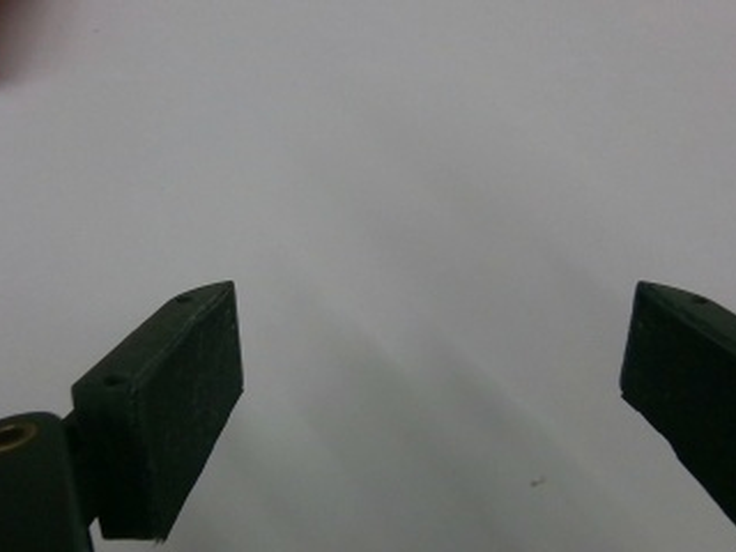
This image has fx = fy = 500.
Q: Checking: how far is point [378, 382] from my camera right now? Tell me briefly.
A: From the lens, point [378, 382] is about 13.2 centimetres away.
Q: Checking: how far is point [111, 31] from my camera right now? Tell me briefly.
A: From the lens, point [111, 31] is about 17.4 centimetres away.
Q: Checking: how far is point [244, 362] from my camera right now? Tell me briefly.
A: From the lens, point [244, 362] is about 12.9 centimetres away.
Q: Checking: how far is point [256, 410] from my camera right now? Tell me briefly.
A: From the lens, point [256, 410] is about 12.5 centimetres away.
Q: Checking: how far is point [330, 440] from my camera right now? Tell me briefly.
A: From the lens, point [330, 440] is about 12.4 centimetres away.
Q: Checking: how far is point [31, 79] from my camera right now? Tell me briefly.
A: From the lens, point [31, 79] is about 16.0 centimetres away.
